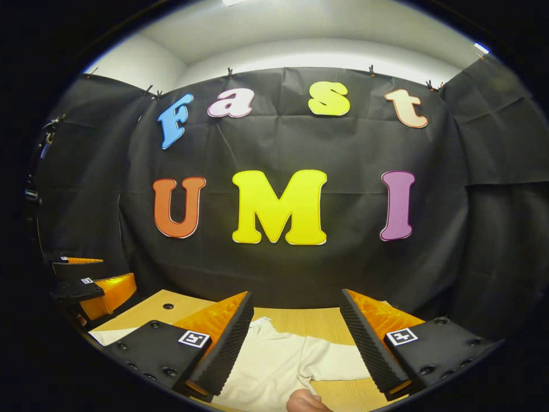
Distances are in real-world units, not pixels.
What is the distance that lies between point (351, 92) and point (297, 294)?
1084mm

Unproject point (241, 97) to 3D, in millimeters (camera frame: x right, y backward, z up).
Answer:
(-180, -738, 592)

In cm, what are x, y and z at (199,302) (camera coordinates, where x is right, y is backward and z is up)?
(-36.4, -69.0, -49.7)

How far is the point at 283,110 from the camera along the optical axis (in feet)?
2.340

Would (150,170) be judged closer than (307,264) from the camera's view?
No

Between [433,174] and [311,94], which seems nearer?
[433,174]

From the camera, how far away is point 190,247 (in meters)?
0.741

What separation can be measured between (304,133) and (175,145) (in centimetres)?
59.9

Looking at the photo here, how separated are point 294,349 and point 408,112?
1.181 meters

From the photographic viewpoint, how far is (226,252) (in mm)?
711

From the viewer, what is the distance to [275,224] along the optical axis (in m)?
0.677

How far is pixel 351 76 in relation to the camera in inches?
26.55

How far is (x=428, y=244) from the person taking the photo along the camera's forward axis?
0.566 meters

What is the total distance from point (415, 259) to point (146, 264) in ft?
4.382

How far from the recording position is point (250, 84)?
74.5cm

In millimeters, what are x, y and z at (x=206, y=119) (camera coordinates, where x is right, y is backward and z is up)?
(-328, -732, 452)

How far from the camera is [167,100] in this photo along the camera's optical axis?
2.483 feet

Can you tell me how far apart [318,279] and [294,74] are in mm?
1107

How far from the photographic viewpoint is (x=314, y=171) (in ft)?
2.187

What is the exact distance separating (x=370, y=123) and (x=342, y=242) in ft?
1.947
